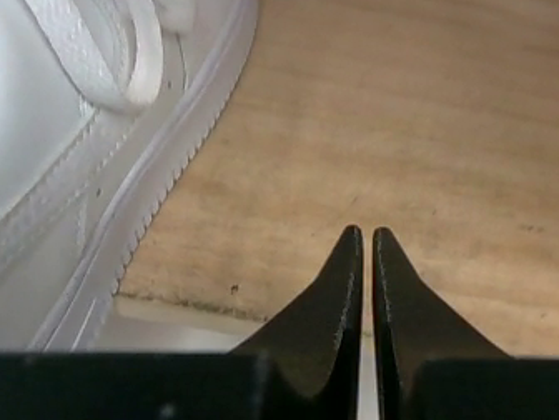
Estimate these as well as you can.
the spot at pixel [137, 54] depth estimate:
0.162 m
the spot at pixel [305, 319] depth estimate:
0.098 m
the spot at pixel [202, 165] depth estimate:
0.228 m
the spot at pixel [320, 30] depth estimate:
0.267 m
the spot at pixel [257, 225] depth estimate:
0.215 m
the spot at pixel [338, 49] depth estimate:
0.261 m
